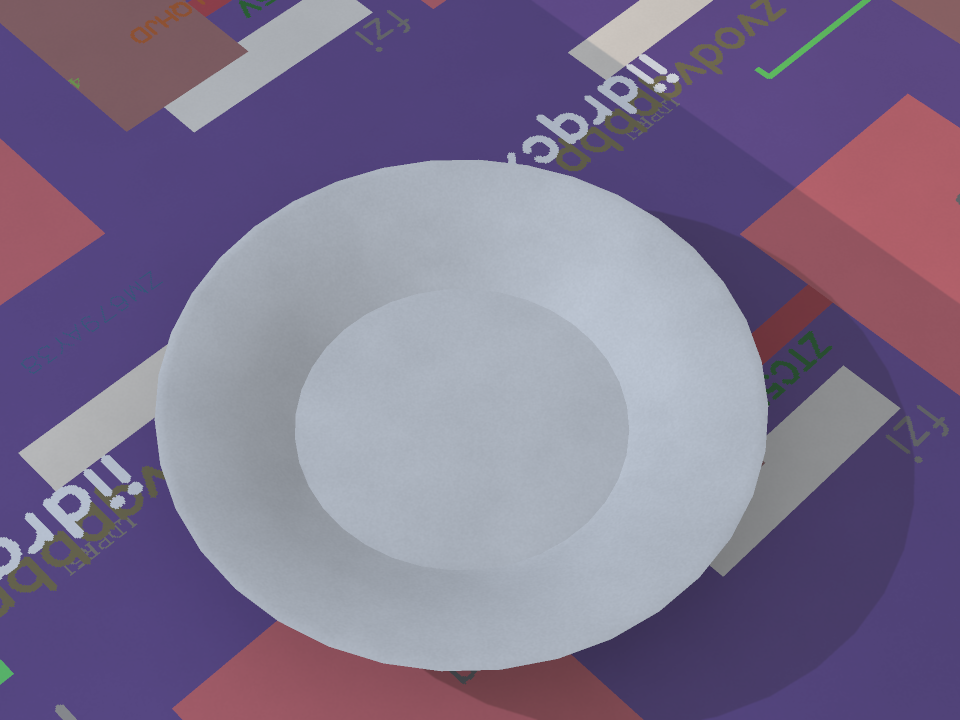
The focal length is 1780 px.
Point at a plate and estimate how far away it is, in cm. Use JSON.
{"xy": [461, 415], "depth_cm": 47.0}
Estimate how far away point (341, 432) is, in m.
0.466
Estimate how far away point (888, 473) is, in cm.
46.5
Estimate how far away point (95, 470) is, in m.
0.464
